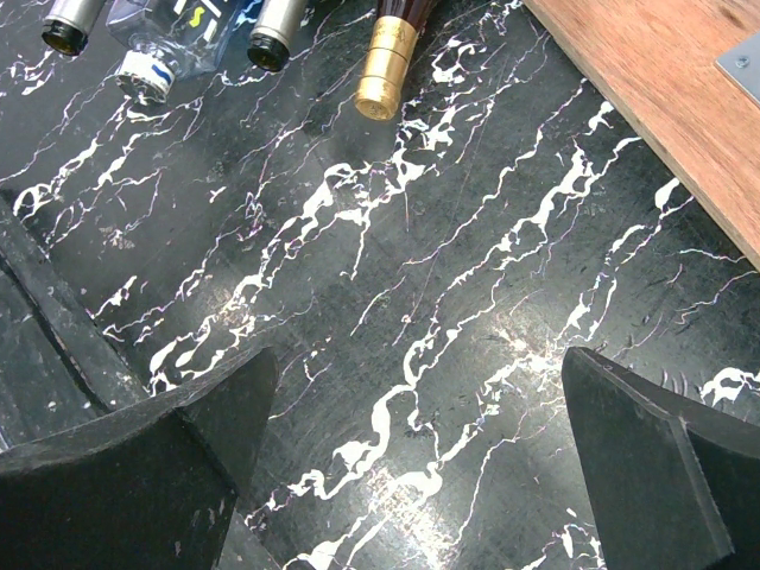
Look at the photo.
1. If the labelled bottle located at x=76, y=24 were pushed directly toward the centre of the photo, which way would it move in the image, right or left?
right
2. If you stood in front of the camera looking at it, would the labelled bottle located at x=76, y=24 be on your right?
yes
